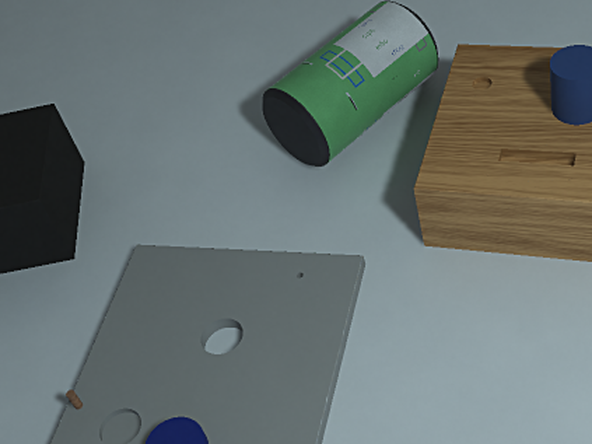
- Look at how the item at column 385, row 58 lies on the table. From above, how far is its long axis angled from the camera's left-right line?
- 43°
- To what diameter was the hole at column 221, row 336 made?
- 0.027 m
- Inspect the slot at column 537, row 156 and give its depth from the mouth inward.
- 0.007 m
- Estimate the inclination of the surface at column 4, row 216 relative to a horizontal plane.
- 89°
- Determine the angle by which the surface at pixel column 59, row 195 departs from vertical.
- 0°
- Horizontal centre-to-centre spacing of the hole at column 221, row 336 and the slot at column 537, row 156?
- 0.218 m
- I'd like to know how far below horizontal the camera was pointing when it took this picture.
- 46°
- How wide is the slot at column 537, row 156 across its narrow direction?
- 0.011 m
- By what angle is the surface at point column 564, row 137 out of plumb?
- 90°
